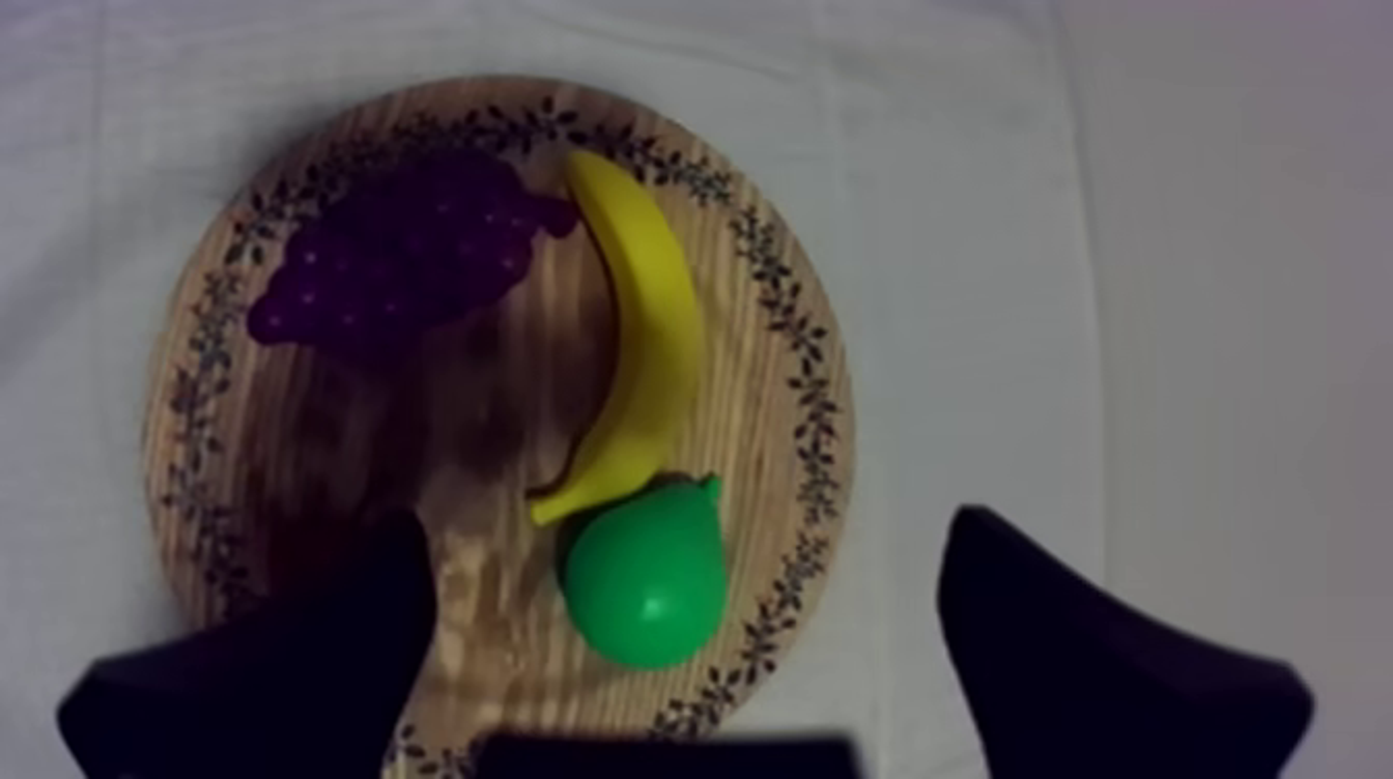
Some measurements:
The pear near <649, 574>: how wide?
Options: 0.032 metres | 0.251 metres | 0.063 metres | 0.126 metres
0.063 metres
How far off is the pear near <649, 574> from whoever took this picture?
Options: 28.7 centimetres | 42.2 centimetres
28.7 centimetres
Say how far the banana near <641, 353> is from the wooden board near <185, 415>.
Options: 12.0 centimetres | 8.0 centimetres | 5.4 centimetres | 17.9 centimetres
17.9 centimetres
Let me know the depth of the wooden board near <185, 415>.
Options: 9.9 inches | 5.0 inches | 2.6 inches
9.9 inches
